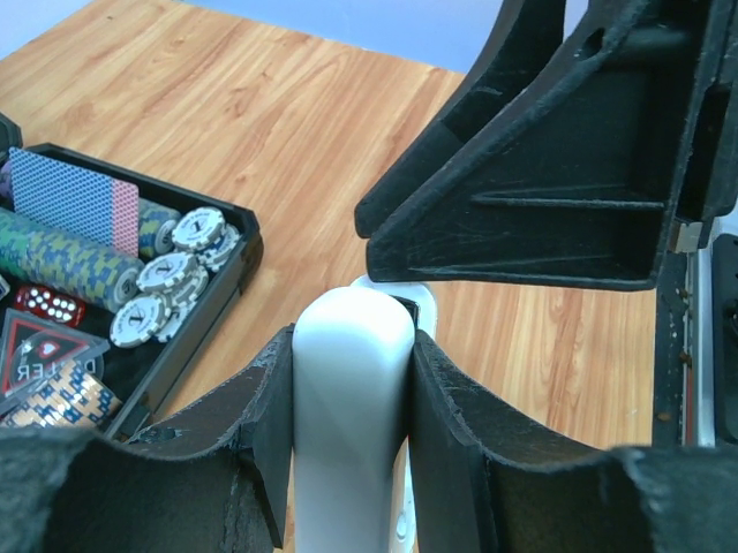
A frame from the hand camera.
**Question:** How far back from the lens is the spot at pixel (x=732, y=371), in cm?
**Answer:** 35.9 centimetres

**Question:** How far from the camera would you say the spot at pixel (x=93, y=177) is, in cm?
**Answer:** 33.3 centimetres

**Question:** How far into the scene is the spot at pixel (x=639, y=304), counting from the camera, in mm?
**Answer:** 399 millimetres

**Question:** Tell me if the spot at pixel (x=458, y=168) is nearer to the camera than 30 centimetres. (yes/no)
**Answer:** yes

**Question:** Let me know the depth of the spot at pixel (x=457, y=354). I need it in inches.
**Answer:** 14.2 inches

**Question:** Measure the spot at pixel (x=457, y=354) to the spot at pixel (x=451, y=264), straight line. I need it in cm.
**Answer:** 22.9 centimetres

